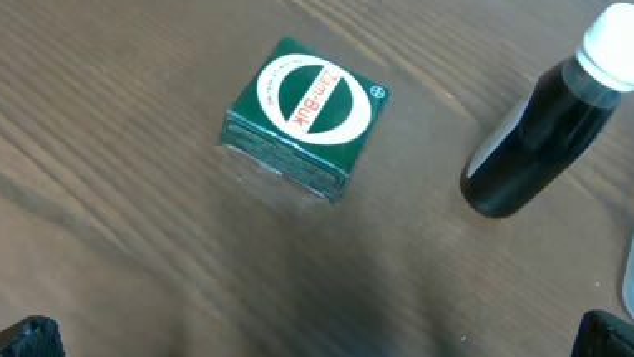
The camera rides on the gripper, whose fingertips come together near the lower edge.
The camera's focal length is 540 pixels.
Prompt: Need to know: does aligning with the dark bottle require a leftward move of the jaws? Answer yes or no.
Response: No

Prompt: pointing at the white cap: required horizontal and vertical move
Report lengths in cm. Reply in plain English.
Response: Approximately 12.2 centimeters to the right and 2.0 centimeters up.

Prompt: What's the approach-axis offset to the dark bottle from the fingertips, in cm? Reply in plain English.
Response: Something like 14.2 centimeters.

